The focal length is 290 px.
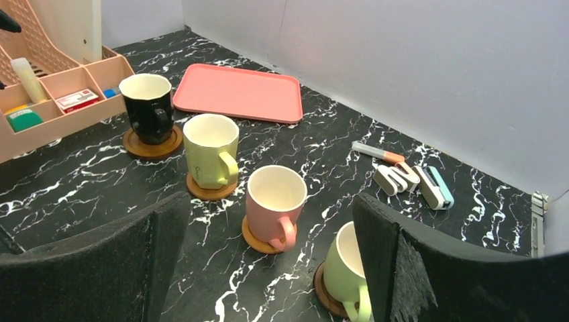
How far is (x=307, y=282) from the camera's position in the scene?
422mm

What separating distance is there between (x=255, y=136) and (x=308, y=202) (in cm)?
20.2

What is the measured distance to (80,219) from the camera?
43.4 cm

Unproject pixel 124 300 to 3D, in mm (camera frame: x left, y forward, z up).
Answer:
(50, 89, -42)

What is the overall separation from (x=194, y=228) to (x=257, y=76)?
510 mm

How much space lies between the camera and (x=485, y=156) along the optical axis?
68.6 centimetres

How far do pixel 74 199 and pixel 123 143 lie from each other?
0.464 feet

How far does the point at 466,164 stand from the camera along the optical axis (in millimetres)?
693

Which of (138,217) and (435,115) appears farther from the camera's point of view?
(435,115)

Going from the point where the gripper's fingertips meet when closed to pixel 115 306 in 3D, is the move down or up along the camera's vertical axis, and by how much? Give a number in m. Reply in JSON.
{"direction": "down", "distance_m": 0.024}

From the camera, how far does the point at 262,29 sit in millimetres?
855

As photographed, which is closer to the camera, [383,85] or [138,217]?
[138,217]

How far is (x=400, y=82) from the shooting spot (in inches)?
27.97

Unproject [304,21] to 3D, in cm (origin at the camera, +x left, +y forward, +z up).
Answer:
(-5.1, 77.1, 37.9)

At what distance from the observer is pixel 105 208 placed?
0.453 meters

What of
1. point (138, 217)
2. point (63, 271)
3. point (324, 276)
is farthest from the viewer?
point (324, 276)

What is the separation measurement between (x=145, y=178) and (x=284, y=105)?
0.378 m

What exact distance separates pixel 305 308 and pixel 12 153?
21.48 inches

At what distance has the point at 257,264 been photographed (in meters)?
0.429

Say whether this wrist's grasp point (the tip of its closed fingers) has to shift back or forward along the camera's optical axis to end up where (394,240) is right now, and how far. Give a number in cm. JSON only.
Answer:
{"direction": "back", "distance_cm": 5.3}

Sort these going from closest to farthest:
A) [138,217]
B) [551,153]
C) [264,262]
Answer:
[138,217]
[264,262]
[551,153]

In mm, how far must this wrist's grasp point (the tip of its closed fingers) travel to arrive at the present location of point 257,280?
303

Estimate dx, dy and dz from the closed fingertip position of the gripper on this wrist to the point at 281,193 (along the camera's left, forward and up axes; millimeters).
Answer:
(-2, 282, -26)

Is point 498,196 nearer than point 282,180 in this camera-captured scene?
No

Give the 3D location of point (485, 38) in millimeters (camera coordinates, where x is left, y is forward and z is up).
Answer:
(-401, 576, 252)

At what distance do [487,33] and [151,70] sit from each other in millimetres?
782

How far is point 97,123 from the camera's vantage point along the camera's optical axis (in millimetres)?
589
